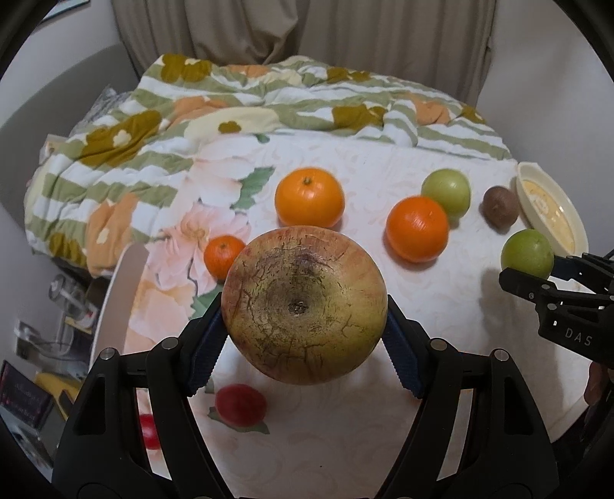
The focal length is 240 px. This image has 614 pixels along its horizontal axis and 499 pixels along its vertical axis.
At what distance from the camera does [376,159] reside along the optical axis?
27.5cm

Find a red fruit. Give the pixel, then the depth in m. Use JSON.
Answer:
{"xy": [240, 404], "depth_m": 0.111}

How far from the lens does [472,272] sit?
0.187 m

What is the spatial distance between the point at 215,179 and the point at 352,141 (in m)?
0.182

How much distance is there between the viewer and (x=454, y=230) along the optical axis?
0.709 ft

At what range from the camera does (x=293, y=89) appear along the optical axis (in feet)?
2.382

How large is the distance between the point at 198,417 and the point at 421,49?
5.285 feet

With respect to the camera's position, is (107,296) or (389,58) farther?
(389,58)

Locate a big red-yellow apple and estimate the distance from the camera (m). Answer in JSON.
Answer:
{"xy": [303, 304], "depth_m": 0.082}

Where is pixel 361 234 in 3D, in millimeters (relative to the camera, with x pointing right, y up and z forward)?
(51, 0, 211)

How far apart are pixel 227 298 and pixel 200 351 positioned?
0.079 ft

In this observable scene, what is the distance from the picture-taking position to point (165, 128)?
25.23 inches

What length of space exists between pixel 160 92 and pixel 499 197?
42.87 inches

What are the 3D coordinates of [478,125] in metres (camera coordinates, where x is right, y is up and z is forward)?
(0.765, 0.486, 0.754)

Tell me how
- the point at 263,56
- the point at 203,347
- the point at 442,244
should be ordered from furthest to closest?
1. the point at 263,56
2. the point at 442,244
3. the point at 203,347

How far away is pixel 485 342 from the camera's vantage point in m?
0.147

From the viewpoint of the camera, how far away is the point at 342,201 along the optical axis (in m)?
0.191

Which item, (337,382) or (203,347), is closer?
(203,347)

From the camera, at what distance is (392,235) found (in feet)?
0.601
